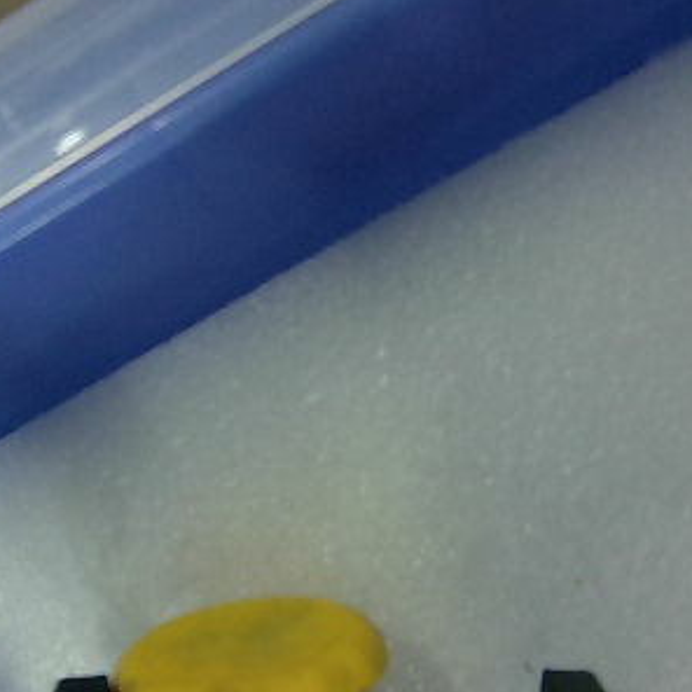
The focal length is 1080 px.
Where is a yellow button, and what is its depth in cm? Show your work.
Pixel: (246, 681)
Edge pixels: (115, 680), (377, 680)
Span in the image = 377 - 115 = 262 px
Physical span: about 3.8 cm
Depth = focal length * physical span / span in the image = 1080 * 3.8 / 262 = 15.7 cm
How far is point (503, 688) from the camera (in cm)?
17.6
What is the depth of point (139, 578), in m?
0.183
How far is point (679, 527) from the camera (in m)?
0.172
